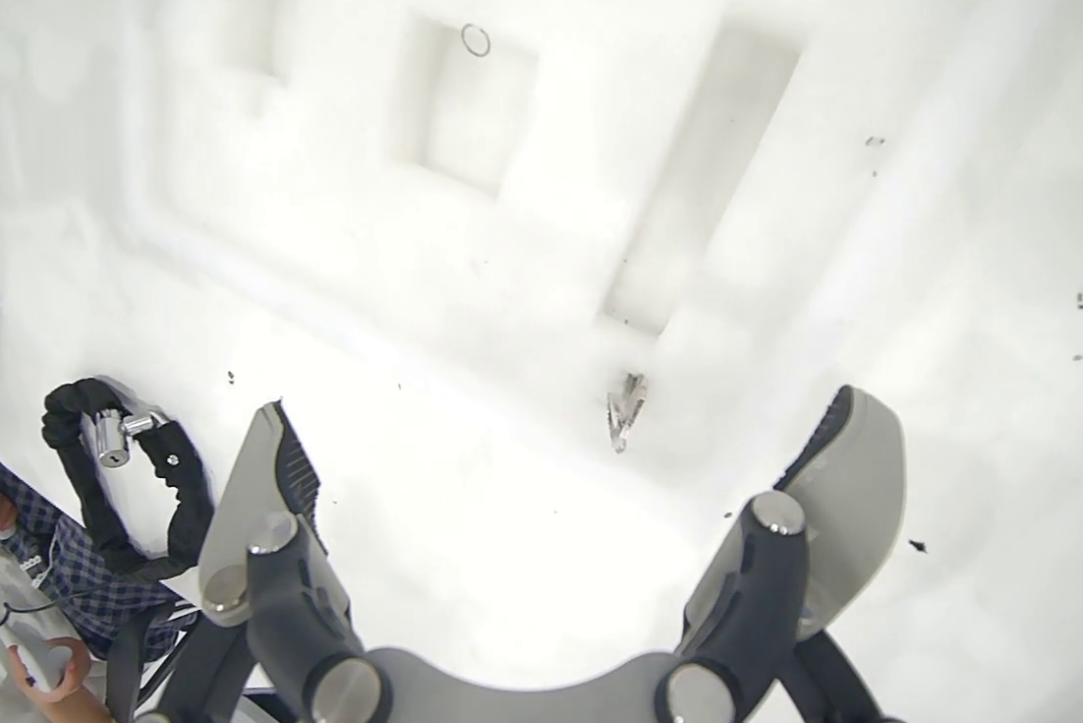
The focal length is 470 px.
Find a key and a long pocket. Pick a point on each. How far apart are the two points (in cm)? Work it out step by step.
Key: at (625, 407), depth ≈ 17.2 cm
Long pocket: at (705, 170), depth ≈ 14.0 cm
Difference across the image ≈ 7.6 cm
Depth difference = 17.2 - 14.0 = 3.2 cm
Straight-line distance = √(difference across the image² + depth difference²) = √(7.6² + 3.2²) = 8.2 cm
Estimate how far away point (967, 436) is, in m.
0.17
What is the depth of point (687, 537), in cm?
22.1
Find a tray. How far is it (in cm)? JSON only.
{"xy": [321, 269], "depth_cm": 19.7}
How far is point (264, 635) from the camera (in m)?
0.07
